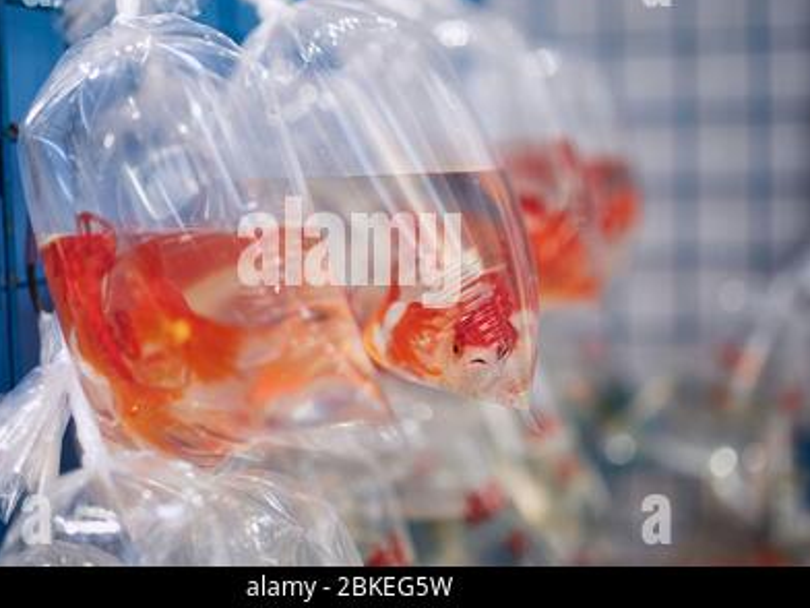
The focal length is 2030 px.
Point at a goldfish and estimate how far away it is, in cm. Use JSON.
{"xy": [199, 340], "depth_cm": 86.5}
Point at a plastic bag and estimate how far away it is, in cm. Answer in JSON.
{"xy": [182, 247], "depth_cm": 87.1}
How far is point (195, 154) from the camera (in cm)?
88.2
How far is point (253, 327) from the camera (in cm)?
86.3
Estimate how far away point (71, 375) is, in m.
0.917
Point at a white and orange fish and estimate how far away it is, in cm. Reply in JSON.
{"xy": [457, 340], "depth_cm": 87.3}
